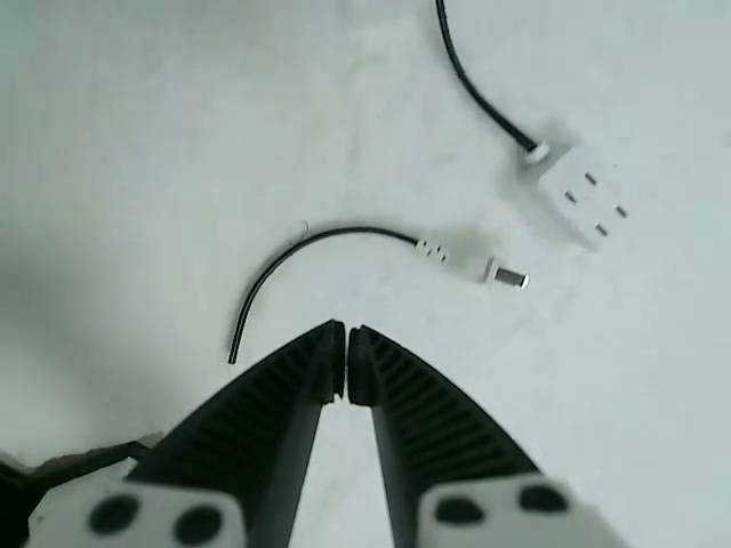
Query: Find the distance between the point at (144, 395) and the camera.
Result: Approx. 0.263 m
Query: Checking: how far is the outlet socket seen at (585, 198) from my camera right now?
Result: Approx. 0.261 m
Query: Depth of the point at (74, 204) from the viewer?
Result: Approx. 0.237 m
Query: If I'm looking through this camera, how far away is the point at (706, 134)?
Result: Approx. 0.266 m
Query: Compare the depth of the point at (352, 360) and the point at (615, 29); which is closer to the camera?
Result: The point at (352, 360)
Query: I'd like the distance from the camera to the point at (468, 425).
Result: Approx. 0.096 m
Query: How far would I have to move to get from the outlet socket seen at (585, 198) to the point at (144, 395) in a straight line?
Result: Approx. 0.245 m
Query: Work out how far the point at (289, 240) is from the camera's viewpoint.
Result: Approx. 0.254 m
